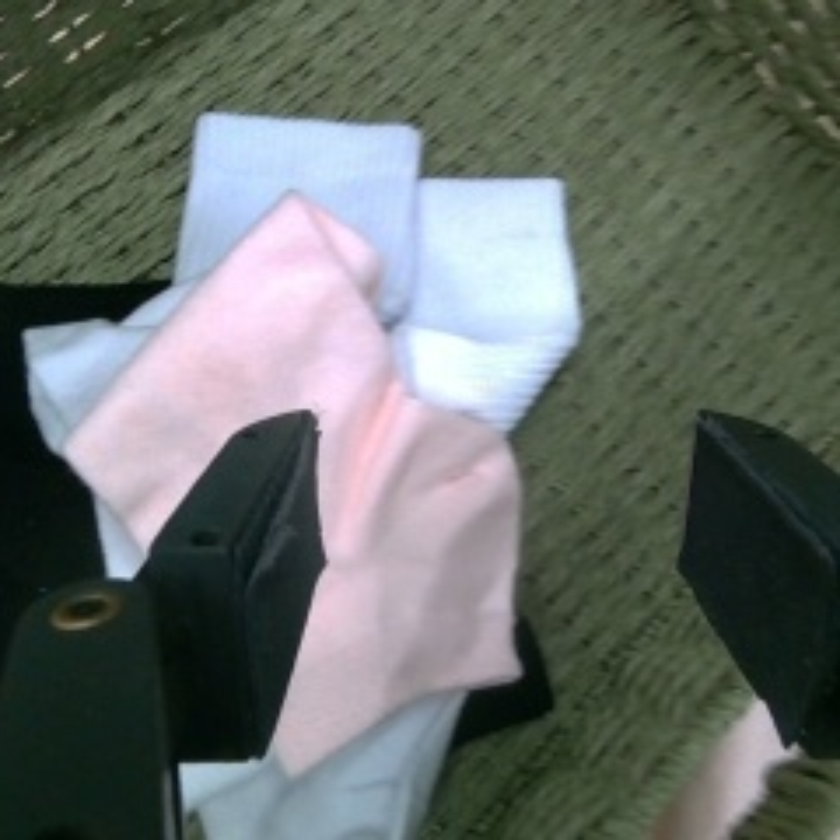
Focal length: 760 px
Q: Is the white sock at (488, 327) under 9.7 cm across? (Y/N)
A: Y
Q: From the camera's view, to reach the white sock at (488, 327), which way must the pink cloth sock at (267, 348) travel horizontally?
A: right
